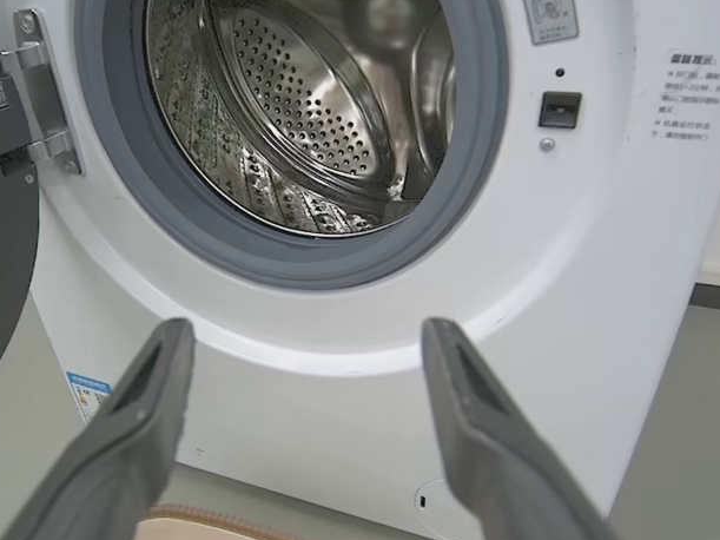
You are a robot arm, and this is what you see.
- what depth is point (197, 471) at
A. 704 mm B. 336 mm
- A
- Which is nearer in depth, point (119, 209) or point (656, 226)?
A. point (119, 209) B. point (656, 226)
- B
- Guess how far point (608, 117) is from the lens.
A. 368 mm B. 105 mm C. 242 mm D. 159 mm
- A
- Of the two, point (215, 500) and the door at (10, 226), which is closest to the camera?
A. point (215, 500) B. the door at (10, 226)
- B
- What depth would a depth sensor at the camera report for point (309, 256)?
A. 1355 mm B. 2220 mm C. 827 mm D. 505 mm
- D
- Estimate depth: point (144, 238).
A. 358 mm B. 543 mm
- B
- Point (144, 238) is how far from point (215, 500)?
A. 232 mm B. 337 mm C. 160 mm
- B
- How far do you reckon point (197, 471) is from the door at (10, 226)?
A. 188 mm B. 268 mm C. 382 mm
- C
